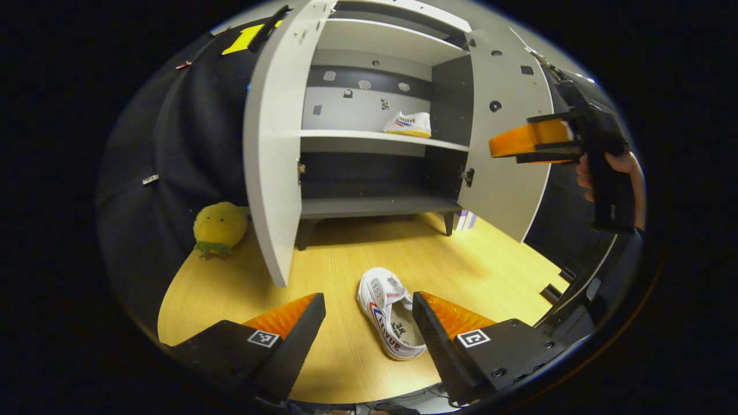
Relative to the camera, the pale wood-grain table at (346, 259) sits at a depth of 437mm.
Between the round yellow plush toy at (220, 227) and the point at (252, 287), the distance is 197mm.
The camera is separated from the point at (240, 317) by 223mm.
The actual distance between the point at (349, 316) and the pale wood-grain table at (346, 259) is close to 175mm.
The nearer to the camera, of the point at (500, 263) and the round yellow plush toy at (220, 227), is the round yellow plush toy at (220, 227).
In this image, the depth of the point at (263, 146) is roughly 133mm.
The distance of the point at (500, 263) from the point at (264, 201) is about 599mm.
